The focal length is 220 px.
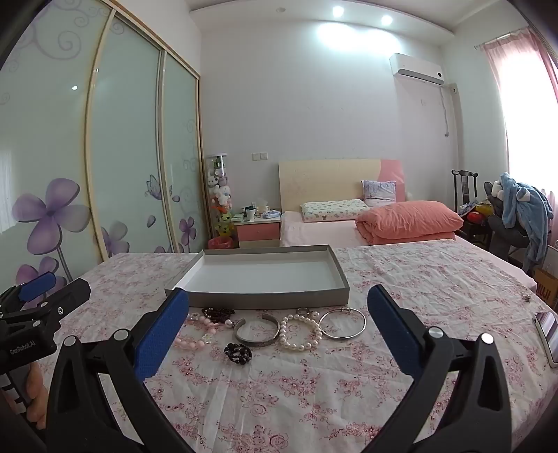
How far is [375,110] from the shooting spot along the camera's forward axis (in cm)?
214.1

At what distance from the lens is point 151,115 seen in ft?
4.393

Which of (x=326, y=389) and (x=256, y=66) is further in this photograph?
(x=256, y=66)

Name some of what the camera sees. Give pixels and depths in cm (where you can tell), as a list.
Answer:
- pink floral tablecloth (314,394): 17.8 cm
- dark bead bracelet (218,314)
- silver cuff bangle (257,335)
- small black bead bracelet (238,352)
- phone (548,336)
- white pearl bracelet (301,331)

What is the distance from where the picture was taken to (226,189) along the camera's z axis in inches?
89.91

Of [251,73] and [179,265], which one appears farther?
[251,73]

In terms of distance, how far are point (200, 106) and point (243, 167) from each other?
3.217ft

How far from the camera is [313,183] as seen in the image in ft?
7.631

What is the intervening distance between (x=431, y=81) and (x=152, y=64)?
329.0 cm

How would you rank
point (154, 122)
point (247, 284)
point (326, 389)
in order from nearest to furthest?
point (326, 389)
point (247, 284)
point (154, 122)

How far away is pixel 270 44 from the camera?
197.4cm

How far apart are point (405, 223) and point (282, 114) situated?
179.9cm

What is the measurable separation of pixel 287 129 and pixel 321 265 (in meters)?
2.138

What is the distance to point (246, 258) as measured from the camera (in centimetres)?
53.9

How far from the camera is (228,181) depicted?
2433 mm

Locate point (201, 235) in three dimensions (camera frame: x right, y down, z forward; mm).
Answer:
(-859, 96, 2291)

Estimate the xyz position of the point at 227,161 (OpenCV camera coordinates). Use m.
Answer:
(-0.589, -0.744, 2.362)

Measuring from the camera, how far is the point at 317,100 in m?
2.160
